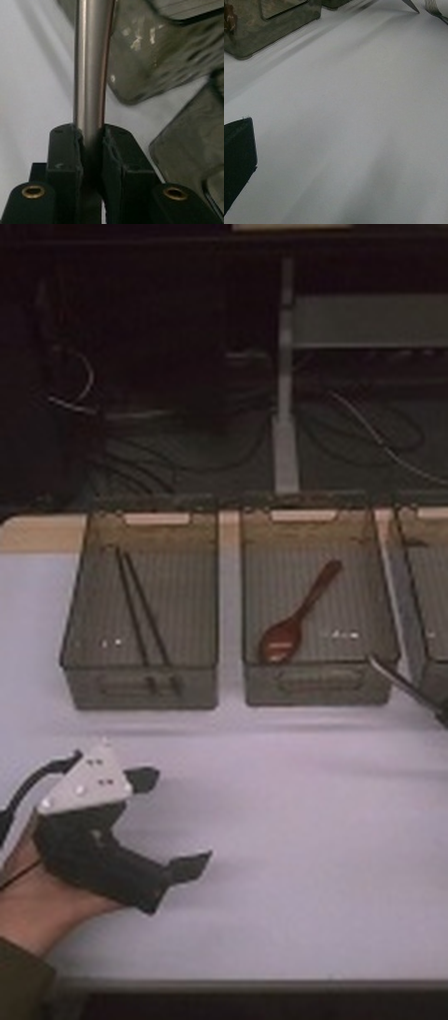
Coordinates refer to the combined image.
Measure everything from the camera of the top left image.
(1) Give me the depth of point <182, 34>. Answer in mm. Roughly is fine. Just the number.
Solution: 145
(2) Can you see whether the steel table knife at <95, 48> or point <196, 18> is farther from the camera?
Solution: point <196, 18>
(3) At what distance from the camera does point <147, 15> appear, in mm? Roughly is fine. Just the number.
Solution: 142
(4) Checking: how far is point <123, 196> from my camera right now, in mm? Roughly is fine. Just the number.
Solution: 73
